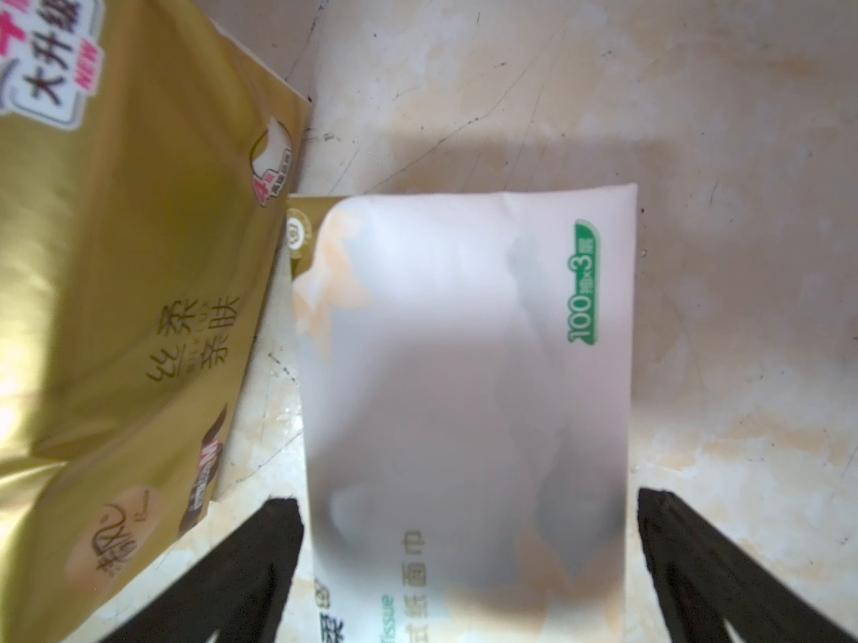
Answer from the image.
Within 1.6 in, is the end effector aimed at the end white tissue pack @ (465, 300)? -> no
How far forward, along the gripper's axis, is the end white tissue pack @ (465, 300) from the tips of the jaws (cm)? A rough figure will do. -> 2 cm
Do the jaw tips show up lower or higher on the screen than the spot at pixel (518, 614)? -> higher
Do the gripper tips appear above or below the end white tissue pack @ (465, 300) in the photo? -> below
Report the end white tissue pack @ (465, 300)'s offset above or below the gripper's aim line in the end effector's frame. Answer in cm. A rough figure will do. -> up by 5 cm
